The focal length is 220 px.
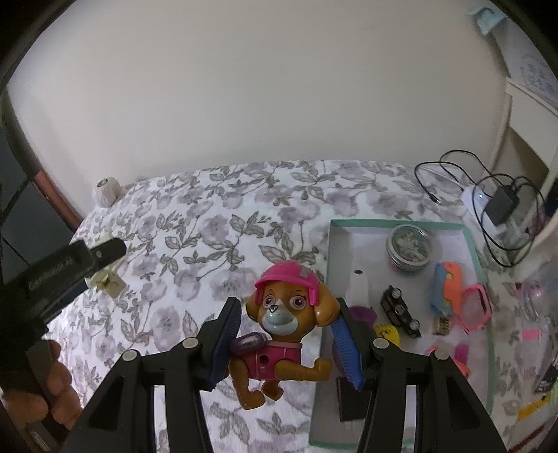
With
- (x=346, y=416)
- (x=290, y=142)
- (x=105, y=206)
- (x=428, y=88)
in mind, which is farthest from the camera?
(x=105, y=206)

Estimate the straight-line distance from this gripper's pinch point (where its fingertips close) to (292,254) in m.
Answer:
0.191

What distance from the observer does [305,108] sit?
0.391 m

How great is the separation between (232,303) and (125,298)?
362 millimetres

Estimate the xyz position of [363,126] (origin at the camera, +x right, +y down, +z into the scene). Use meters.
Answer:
(0.177, -0.259, 0.393)

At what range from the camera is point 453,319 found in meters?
0.205

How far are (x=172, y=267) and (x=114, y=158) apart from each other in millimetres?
598

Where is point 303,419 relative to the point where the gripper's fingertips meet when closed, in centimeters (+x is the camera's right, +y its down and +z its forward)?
(2.3, 16.1, 5.6)

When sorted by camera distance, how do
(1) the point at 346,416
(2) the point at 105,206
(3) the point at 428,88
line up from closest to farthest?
1. (1) the point at 346,416
2. (3) the point at 428,88
3. (2) the point at 105,206

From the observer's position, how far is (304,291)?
10.2 cm

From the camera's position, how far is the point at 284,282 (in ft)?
0.341

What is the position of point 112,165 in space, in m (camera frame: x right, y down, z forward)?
(-0.660, -0.312, 0.595)

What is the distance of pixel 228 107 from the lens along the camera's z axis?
0.410m

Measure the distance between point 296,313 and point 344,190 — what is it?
31.4cm

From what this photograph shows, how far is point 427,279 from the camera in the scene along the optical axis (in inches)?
9.75

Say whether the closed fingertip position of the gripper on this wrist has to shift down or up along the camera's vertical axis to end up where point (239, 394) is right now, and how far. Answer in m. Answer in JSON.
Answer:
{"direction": "down", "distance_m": 0.037}

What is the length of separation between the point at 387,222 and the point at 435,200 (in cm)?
14.3

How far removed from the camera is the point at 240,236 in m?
0.360

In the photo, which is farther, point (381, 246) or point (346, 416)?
point (381, 246)

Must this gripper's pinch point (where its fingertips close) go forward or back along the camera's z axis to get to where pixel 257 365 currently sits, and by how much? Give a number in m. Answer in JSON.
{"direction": "back", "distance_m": 0.037}

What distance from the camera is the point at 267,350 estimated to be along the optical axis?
0.308 feet

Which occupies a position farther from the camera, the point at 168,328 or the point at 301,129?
the point at 301,129

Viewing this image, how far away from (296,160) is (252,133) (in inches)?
5.03

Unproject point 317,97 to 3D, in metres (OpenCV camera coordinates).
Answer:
(0.073, -0.307, 0.364)

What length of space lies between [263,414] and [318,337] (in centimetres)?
12.0

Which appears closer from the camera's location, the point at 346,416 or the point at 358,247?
the point at 346,416

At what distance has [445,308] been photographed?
189 mm
